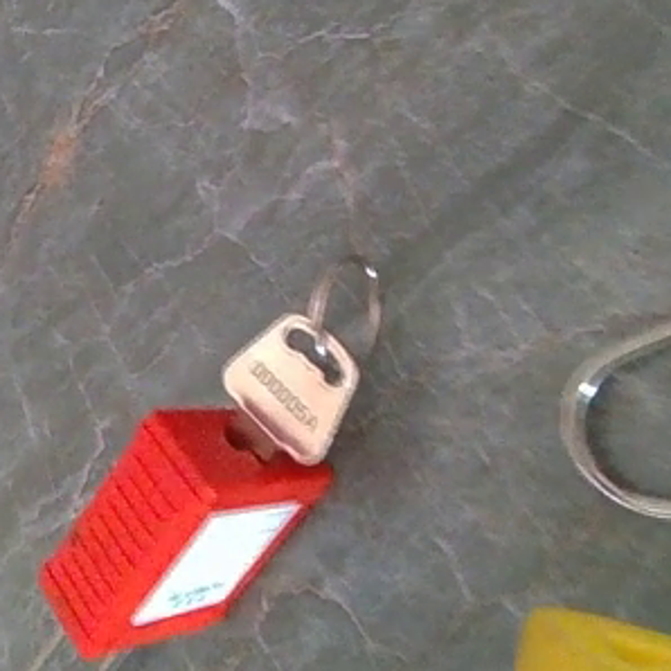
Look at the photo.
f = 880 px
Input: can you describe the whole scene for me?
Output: a red ribbed block that looks like a padlock body lies on a grey, veined stone-like surface, with a metal key sticking out of it and a small ring through the key. it has a white label on one side. a curved metal loop is partly in view on the right, and a bit of something yellow shows at the bottom right.
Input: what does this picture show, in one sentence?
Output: a red lock with a key in it sits on a grey marbled surface, with part of a metal loop and a yellow object at the edge.
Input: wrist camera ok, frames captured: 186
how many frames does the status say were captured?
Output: 186 frames
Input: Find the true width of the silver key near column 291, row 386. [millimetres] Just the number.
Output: 22
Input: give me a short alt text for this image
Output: a red lock with its key inserted, lying on grey veined stone.
